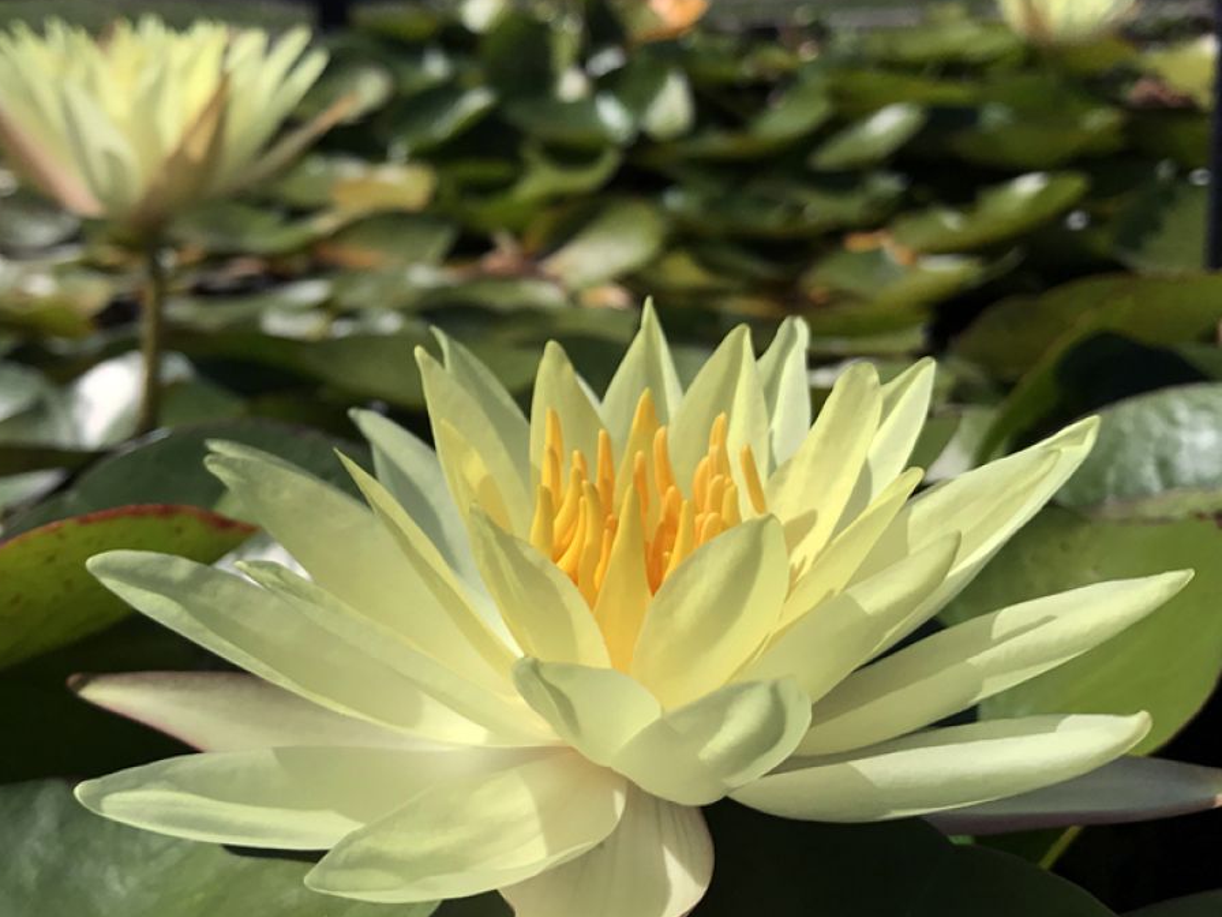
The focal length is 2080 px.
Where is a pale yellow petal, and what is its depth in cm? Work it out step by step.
Location: (278, 790)
Edge pixels: (90, 808), (521, 758)
Span in pixels = √((521 - 90)² + (808 - 758)²) = 434 px
Actual span ≈ 6.6 cm
Distance = focal length × actual span / span in pixels = 2080 × 6.6 / 434 = 31.6 cm
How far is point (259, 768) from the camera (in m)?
0.315
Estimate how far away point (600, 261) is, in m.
0.712
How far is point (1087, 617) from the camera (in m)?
0.317
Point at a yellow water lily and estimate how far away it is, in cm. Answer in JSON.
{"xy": [141, 112], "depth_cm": 52.2}
